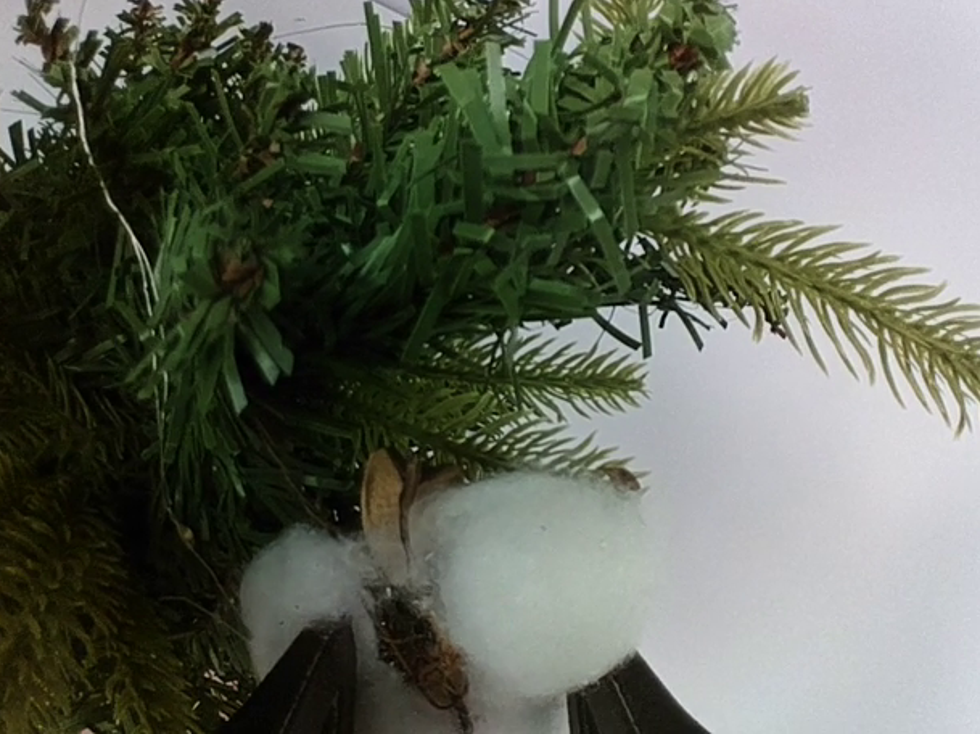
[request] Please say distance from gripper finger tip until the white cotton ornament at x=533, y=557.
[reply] The distance separating the white cotton ornament at x=533, y=557 from the fingertips is 1.2 in.
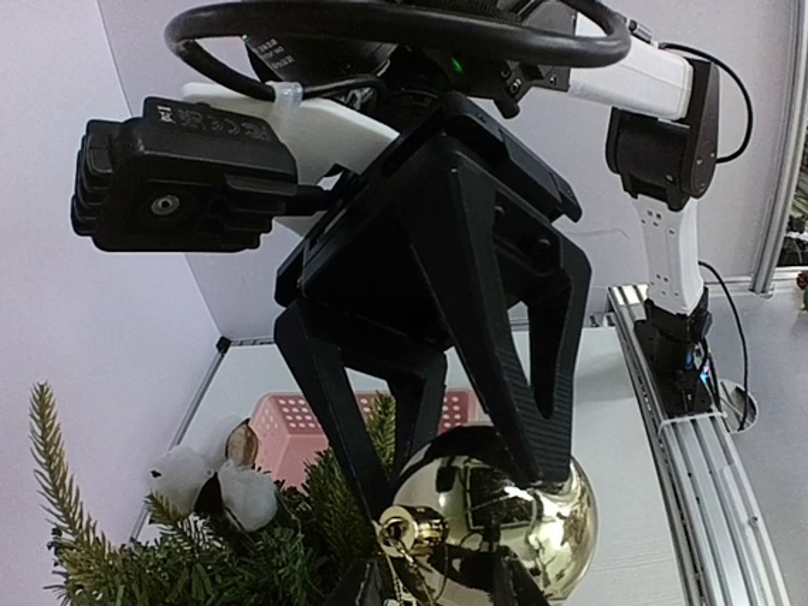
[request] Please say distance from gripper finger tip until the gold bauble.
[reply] The distance separating the gold bauble from the fingertips is 0.7 in.
